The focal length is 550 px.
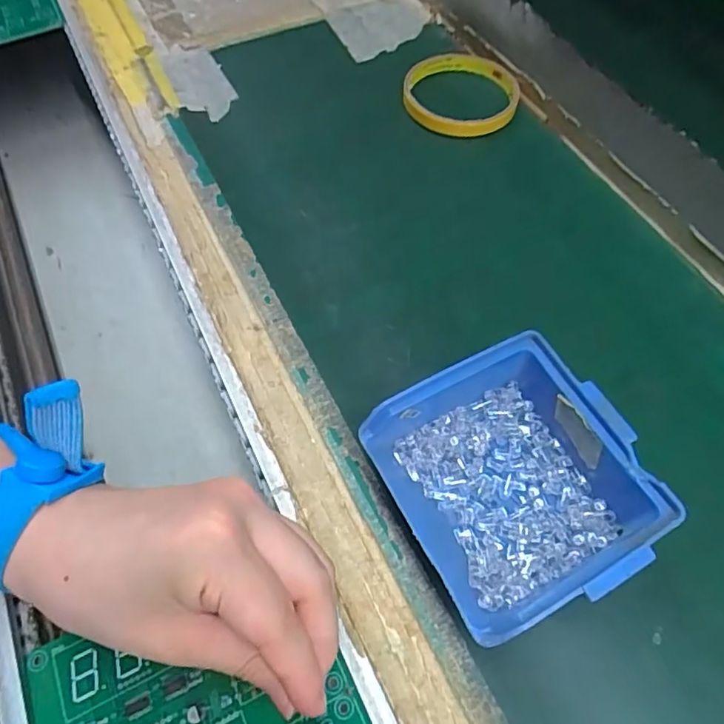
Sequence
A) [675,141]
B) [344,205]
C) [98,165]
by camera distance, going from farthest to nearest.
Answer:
[98,165] > [344,205] > [675,141]

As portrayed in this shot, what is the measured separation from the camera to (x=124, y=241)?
0.511m

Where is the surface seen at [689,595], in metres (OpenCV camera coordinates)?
(0.145, 0.103, 0.245)

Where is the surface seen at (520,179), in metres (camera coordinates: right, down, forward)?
(0.106, -0.122, 0.371)

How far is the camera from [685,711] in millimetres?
222

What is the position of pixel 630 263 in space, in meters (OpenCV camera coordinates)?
(0.162, -0.060, 0.335)

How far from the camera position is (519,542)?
25.0 centimetres

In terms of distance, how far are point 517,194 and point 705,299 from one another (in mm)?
130

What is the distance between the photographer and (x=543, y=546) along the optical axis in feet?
0.810

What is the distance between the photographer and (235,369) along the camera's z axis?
0.303 metres

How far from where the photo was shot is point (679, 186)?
0.320m

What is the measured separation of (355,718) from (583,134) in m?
0.362

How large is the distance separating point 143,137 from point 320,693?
0.367 metres

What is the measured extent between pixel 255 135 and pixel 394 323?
0.191m

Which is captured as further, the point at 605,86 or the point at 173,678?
the point at 605,86

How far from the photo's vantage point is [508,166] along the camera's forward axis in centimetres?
37.6

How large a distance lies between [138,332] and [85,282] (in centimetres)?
8.2

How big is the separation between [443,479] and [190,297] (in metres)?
0.184

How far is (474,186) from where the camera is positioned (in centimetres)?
36.9

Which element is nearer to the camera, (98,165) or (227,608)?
(227,608)

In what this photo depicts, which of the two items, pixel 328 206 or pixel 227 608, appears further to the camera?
pixel 328 206

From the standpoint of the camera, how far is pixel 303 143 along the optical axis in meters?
0.396

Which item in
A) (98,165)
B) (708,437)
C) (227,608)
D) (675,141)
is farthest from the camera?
(98,165)
